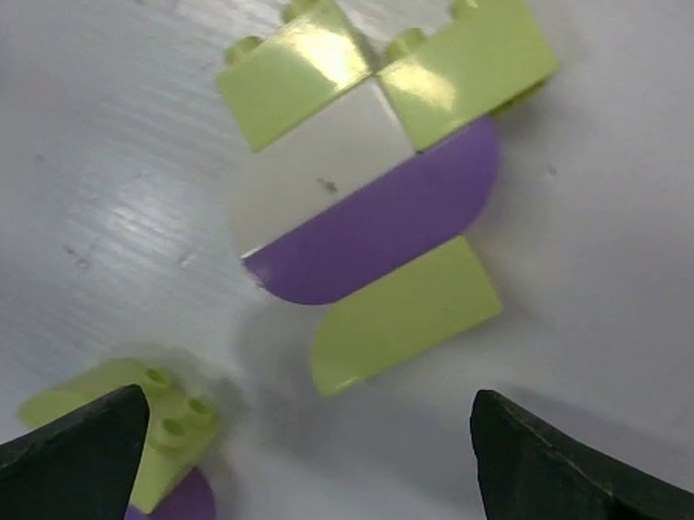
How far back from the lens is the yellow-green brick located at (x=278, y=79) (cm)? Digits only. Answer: 12.9
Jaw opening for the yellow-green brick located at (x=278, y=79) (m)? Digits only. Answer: 0.019
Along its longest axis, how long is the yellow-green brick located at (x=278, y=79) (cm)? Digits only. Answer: 3.1
